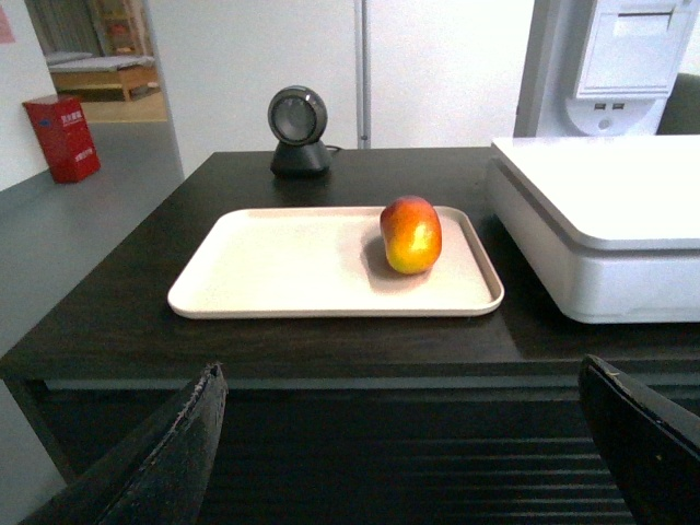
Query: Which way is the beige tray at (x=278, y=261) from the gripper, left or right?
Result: left
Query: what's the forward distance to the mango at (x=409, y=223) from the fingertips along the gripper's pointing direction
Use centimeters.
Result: 30.8 centimeters
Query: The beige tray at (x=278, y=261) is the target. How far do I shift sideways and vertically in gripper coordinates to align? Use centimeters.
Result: left 9.3 centimeters, down 15.7 centimeters
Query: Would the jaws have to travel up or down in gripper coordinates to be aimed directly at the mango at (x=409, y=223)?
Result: down
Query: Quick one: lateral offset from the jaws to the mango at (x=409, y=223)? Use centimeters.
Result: right 4.0 centimeters
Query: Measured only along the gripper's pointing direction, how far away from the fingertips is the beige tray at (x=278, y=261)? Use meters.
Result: 0.330 meters
